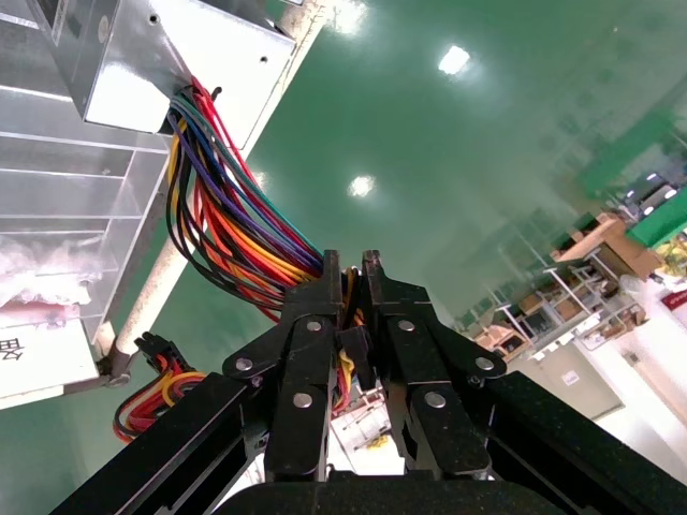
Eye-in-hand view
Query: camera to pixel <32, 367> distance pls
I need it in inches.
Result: Around 16.7 inches.
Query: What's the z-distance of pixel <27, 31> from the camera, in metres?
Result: Close to 0.275 metres.
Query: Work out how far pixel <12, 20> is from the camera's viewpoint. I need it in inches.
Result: About 10.4 inches.
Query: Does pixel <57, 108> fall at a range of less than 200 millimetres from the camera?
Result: nope
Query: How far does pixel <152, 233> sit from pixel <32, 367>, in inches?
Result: About 6.7 inches, straight-line.
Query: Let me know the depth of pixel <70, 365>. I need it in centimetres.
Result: Estimated at 44.7 centimetres.
